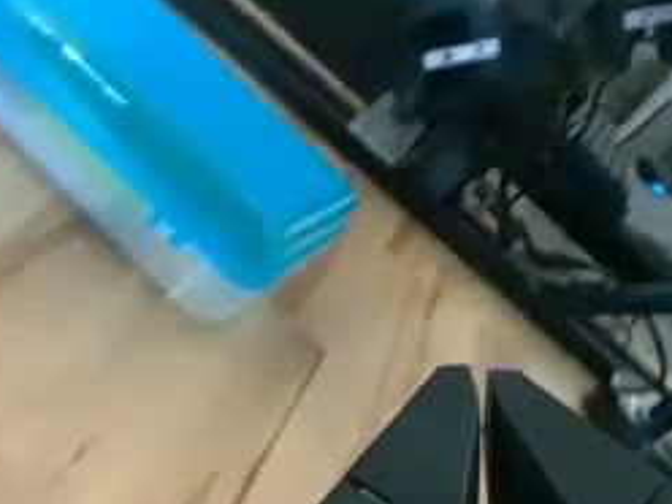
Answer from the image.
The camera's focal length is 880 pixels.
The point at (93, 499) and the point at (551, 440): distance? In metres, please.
0.271 m
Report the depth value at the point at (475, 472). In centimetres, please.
7.8 cm
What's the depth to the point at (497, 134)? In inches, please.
27.8 in
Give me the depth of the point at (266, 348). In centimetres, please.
46.5 cm
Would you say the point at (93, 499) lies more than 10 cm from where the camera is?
yes
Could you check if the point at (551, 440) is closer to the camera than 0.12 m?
yes
